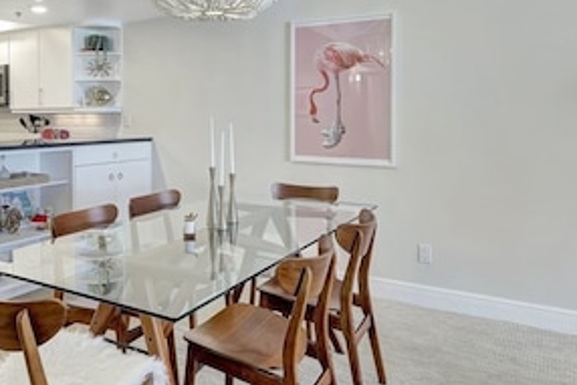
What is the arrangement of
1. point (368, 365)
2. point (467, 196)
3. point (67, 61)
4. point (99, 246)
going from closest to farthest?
point (99, 246)
point (368, 365)
point (467, 196)
point (67, 61)

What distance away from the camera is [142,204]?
2.88 metres

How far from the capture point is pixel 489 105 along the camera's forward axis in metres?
3.53

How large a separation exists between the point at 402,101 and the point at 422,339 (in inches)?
58.1

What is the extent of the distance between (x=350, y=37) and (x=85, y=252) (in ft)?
8.12

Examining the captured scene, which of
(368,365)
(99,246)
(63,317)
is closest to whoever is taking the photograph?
(63,317)

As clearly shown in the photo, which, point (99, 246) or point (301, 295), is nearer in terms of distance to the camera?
point (301, 295)

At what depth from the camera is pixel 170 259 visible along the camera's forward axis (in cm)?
204

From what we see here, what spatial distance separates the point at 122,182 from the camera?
436 cm

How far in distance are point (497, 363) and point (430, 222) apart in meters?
0.95

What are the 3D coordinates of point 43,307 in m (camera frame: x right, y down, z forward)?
(-0.60, 0.28, 1.21)

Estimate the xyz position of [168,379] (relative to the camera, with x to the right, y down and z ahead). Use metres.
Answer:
(-0.38, 0.57, 1.63)

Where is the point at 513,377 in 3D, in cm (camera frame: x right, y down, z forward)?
(102, 86, 294)

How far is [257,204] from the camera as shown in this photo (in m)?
3.14

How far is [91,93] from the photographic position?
4.72 metres

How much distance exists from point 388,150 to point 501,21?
1012 millimetres

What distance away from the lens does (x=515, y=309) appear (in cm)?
363

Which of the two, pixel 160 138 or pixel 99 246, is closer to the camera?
pixel 99 246

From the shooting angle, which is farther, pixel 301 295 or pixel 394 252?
pixel 394 252

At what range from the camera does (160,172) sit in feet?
15.2

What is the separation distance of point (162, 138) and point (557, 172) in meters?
2.86

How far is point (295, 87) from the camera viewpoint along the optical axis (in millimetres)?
3910

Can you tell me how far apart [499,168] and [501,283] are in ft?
2.30
